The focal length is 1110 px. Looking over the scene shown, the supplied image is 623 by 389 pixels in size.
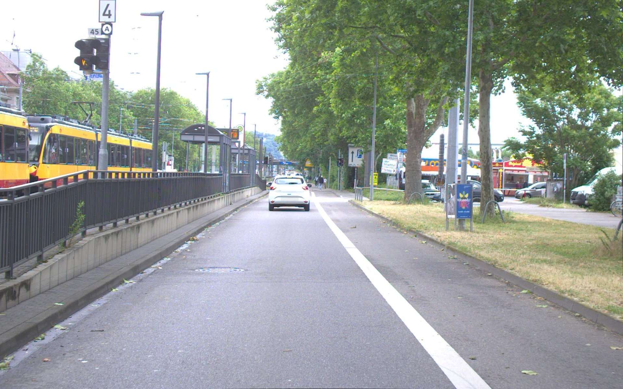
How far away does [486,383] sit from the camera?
822 centimetres

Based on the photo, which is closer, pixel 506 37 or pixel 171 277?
pixel 171 277

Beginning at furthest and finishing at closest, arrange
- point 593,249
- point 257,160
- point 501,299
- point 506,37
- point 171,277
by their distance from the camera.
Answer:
point 257,160
point 506,37
point 593,249
point 171,277
point 501,299

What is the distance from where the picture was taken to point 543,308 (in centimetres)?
1319

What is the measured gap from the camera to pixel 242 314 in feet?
40.2

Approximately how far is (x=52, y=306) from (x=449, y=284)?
21.2ft

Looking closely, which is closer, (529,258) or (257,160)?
(529,258)

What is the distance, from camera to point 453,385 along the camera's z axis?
26.9 ft

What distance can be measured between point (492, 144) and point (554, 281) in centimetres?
2152

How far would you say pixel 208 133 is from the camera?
47.2 m

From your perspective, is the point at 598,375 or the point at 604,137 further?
the point at 604,137

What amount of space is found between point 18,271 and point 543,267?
8794 millimetres

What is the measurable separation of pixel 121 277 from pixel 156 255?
13.0 feet

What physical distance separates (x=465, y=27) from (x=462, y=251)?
1216cm

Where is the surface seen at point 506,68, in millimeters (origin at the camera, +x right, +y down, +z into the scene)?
(6308, -3885, 35567)

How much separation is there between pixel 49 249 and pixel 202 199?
20580mm

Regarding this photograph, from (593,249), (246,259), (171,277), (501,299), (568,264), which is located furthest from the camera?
(593,249)

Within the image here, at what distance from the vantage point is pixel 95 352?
9503 mm

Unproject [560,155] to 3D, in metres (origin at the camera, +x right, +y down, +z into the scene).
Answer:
(17.55, -2.44, 77.62)

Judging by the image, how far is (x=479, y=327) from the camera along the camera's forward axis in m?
11.4

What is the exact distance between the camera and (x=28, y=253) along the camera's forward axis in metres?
12.2

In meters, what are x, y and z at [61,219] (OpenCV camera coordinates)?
(-3.07, 0.36, 13.78)

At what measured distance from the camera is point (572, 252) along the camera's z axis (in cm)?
2114
